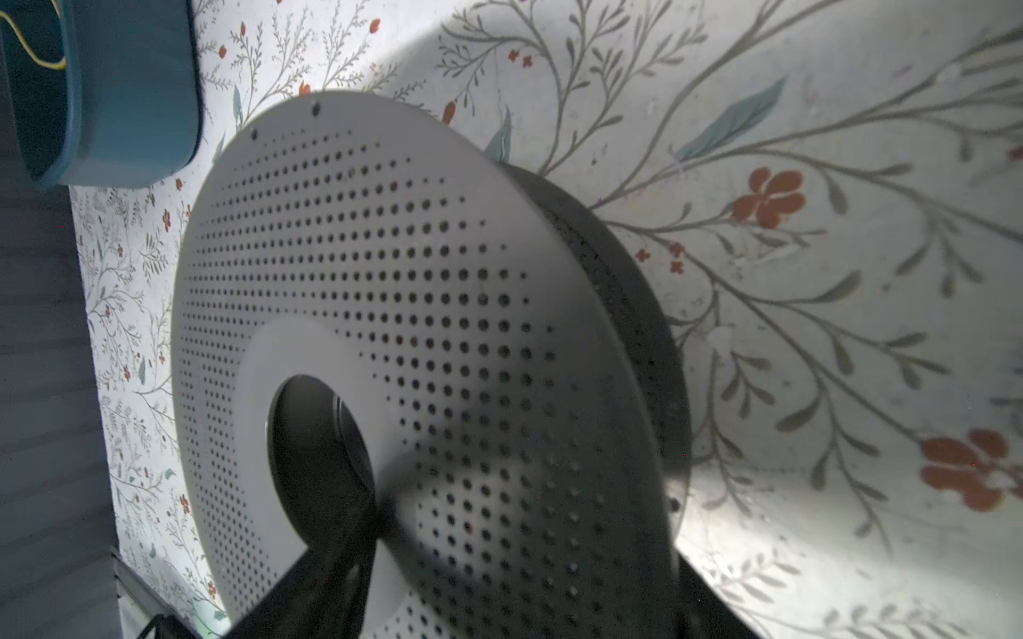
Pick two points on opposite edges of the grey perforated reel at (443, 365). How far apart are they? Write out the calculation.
Actual size ~ 19.5 cm
Opposite edges: (173, 365), (678, 365)
Size in pixels = 678 - 173 = 505 px
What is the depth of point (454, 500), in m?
0.08
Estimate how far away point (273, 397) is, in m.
0.12
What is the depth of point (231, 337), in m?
0.12
